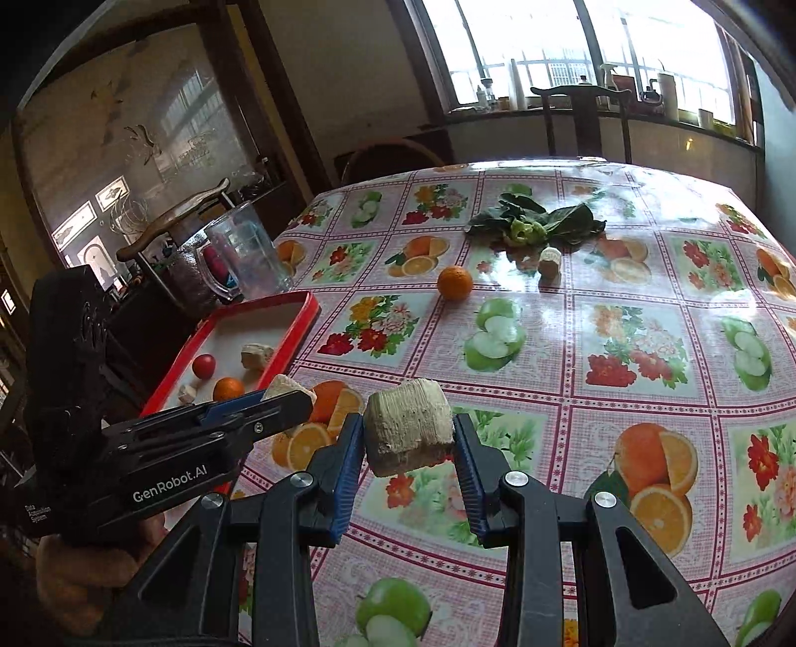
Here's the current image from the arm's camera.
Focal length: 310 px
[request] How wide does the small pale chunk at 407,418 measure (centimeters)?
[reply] 3.2 cm
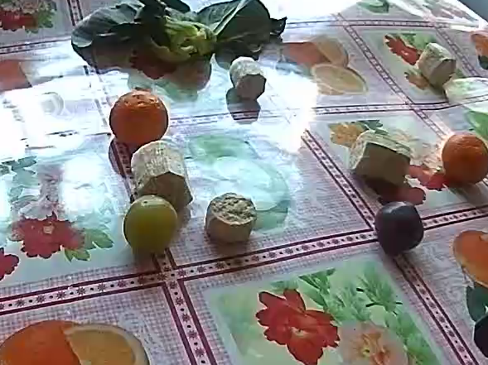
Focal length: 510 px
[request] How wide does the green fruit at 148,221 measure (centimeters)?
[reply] 2.5 cm
